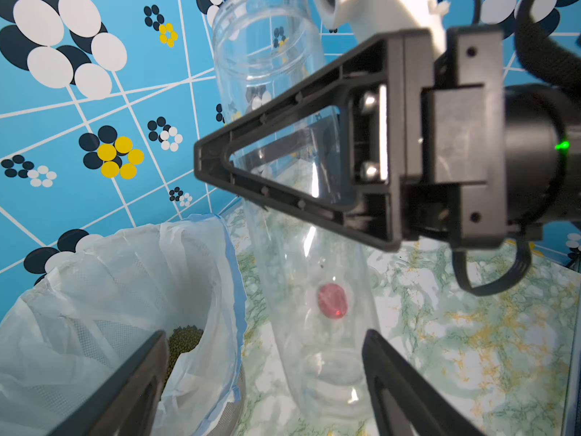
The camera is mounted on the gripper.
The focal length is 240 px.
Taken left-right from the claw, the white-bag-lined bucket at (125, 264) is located 196 mm to the left.
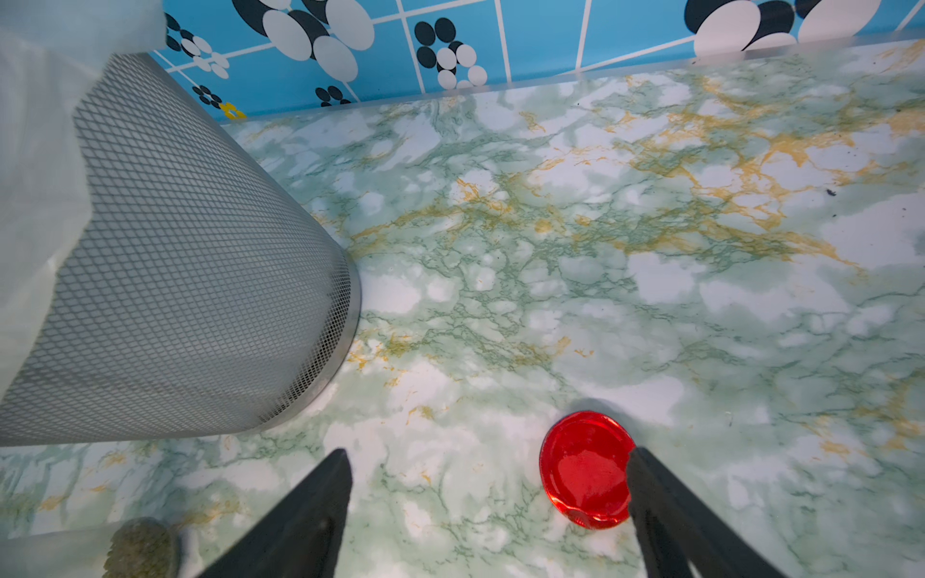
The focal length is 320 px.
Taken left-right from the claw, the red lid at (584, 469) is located 63 mm to the right.
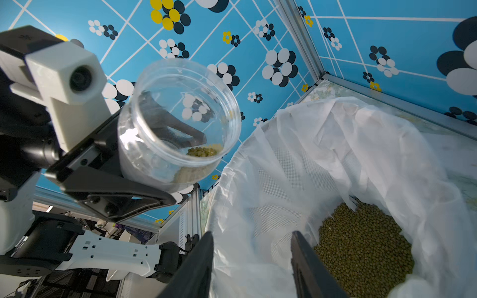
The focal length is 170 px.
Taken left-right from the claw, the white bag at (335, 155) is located 125 mm to the right.
